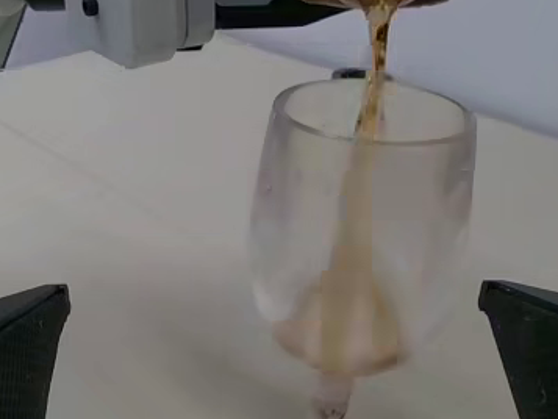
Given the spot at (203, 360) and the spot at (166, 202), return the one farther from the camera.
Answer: The spot at (166, 202).
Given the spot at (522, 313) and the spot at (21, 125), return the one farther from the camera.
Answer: The spot at (21, 125).
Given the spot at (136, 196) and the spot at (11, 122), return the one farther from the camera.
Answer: The spot at (11, 122).
